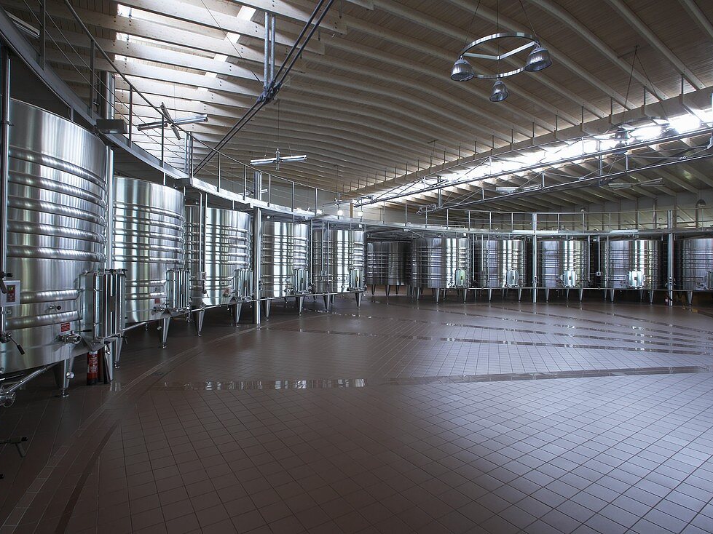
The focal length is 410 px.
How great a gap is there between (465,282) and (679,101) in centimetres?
1163

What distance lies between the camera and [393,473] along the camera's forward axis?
357 centimetres

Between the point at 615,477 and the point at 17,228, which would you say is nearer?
the point at 615,477

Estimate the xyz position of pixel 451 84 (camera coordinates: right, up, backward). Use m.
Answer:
(3.19, 6.17, -13.90)

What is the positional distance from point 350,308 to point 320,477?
14.6 meters

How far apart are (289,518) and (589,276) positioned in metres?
25.4

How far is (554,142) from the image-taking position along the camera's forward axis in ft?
55.4

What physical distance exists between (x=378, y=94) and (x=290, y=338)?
386 inches

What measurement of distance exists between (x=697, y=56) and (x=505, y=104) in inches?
215

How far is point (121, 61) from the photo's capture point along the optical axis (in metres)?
11.7

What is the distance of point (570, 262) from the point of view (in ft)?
77.0

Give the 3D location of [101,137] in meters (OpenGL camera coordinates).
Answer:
(-3.98, 2.03, -6.31)

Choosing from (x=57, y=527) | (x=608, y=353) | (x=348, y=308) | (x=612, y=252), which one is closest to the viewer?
(x=57, y=527)

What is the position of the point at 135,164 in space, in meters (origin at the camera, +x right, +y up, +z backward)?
(-4.44, 2.07, -8.13)

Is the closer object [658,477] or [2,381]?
[658,477]

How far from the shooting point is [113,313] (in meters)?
5.78

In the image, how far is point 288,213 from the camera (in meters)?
14.5

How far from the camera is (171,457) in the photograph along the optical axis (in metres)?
3.81

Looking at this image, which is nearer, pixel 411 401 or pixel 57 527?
pixel 57 527

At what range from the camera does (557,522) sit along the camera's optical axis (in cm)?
295

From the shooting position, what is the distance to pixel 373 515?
298cm

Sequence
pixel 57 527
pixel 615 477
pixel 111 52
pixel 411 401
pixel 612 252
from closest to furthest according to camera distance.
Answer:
1. pixel 57 527
2. pixel 615 477
3. pixel 411 401
4. pixel 111 52
5. pixel 612 252

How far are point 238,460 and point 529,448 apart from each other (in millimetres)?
2850
